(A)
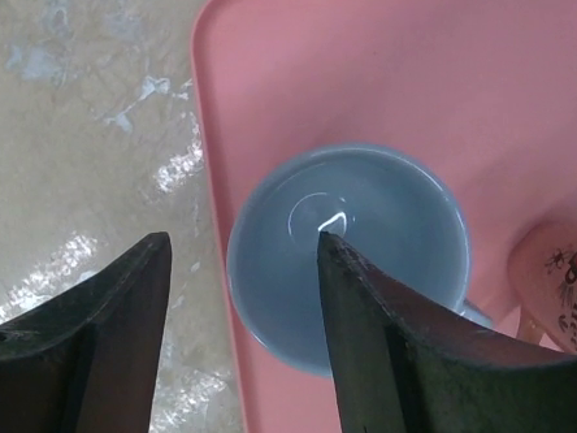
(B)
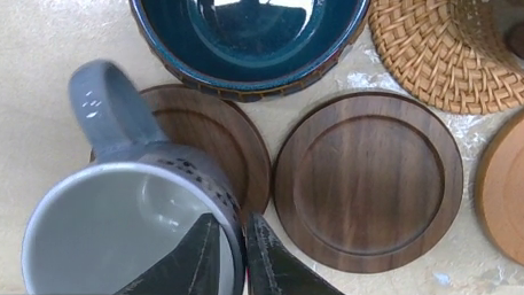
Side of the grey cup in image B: left.
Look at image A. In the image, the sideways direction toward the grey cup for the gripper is right.
